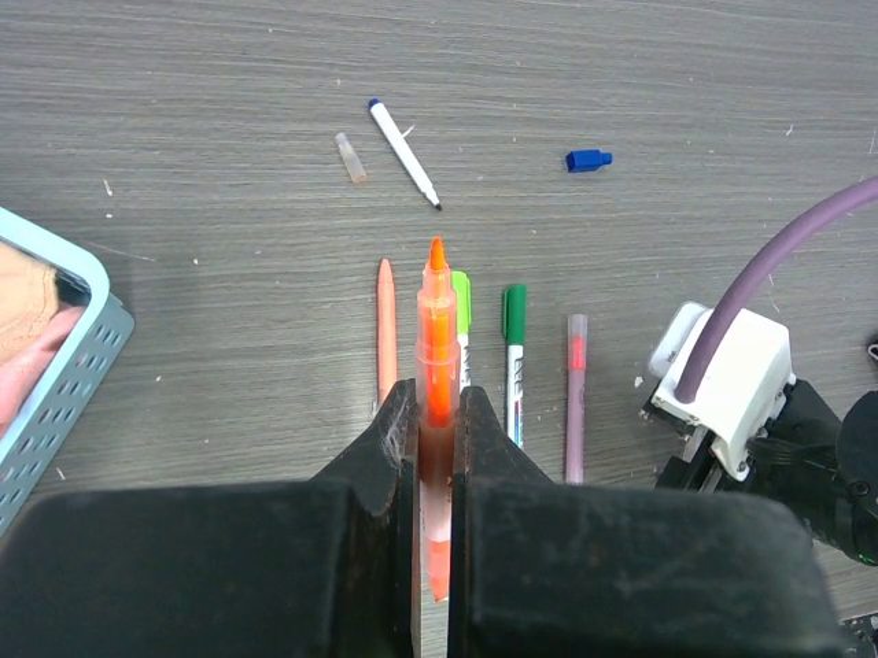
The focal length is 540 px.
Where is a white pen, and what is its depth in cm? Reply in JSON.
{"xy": [382, 117], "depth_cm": 36.0}
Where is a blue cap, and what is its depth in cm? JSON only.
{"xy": [580, 161], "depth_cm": 38.9}
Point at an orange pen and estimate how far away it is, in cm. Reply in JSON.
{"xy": [436, 350], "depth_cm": 10.7}
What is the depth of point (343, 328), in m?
0.339
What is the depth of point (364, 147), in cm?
36.1
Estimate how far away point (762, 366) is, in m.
0.226
